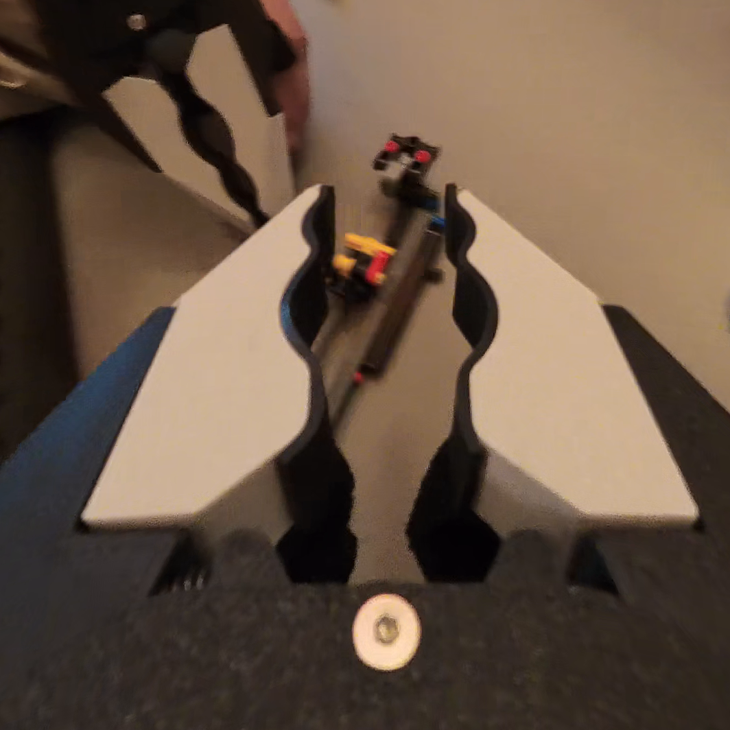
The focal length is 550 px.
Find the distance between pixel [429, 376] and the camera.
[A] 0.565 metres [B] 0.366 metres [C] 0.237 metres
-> C
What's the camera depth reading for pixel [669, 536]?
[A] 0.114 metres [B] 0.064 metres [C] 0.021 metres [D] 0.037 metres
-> B
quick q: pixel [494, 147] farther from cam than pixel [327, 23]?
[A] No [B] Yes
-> A
